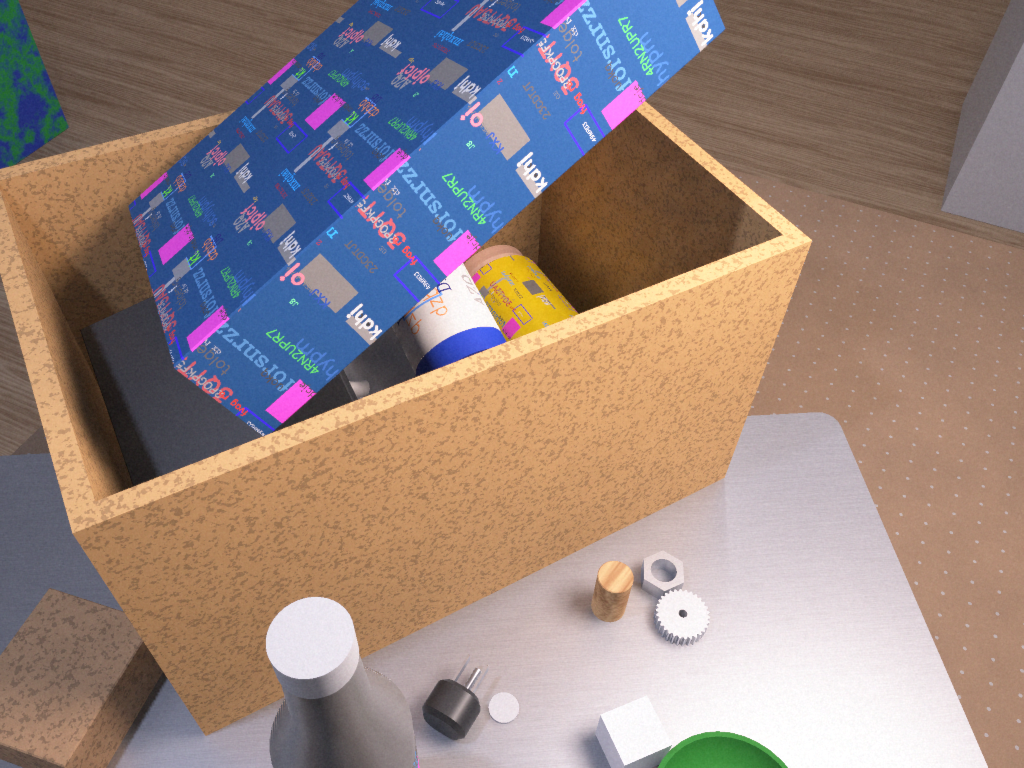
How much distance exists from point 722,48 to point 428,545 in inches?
90.95

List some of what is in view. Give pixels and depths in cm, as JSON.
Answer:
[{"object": "cylinder", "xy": [612, 591], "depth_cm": 52.7}, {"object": "nut", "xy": [662, 564], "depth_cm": 57.8}]

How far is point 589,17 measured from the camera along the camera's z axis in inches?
14.12

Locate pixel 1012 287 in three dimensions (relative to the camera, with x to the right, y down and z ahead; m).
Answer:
(0.449, -0.087, 0.784)

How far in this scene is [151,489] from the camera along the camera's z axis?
13.83 inches

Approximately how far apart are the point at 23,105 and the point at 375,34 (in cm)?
186.9

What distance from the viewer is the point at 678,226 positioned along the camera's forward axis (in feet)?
1.815

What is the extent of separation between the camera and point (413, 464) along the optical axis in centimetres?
42.2

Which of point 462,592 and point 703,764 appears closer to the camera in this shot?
point 703,764

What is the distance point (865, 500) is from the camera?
624 millimetres

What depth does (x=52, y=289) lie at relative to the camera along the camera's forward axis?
542 mm

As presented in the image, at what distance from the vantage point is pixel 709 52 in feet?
7.982

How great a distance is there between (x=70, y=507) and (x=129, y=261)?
25.6 cm

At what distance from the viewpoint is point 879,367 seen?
2.343 feet

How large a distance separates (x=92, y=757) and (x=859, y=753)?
43.0 cm

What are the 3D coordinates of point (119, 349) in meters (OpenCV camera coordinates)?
(-0.218, -0.019, 0.486)

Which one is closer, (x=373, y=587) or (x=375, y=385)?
(x=373, y=587)
